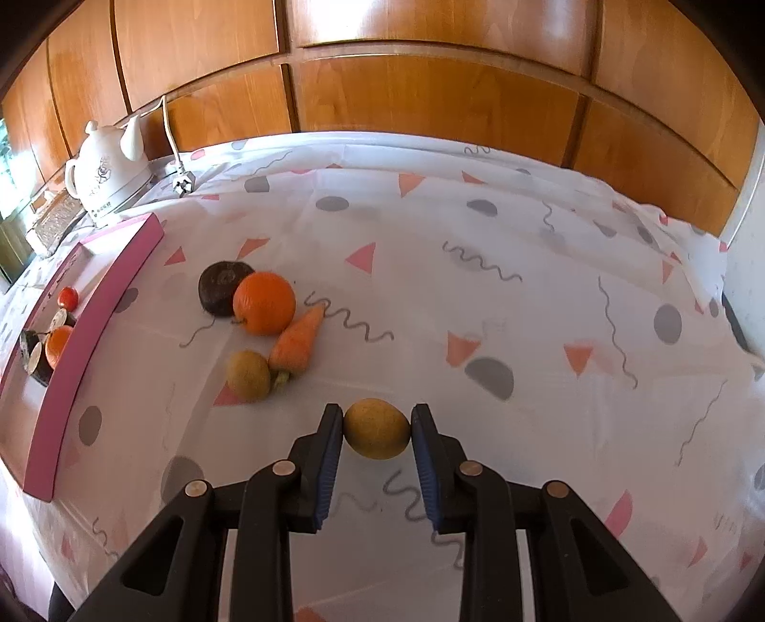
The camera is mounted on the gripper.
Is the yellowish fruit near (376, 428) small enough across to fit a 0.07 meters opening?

Yep

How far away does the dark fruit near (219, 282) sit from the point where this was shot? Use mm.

The depth is 174 millimeters.

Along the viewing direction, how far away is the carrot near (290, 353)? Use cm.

15 centimeters.

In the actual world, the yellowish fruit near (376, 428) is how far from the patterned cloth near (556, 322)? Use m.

Somewhere around 0.15 meters.

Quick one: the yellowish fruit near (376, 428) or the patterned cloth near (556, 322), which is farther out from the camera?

My answer is the patterned cloth.

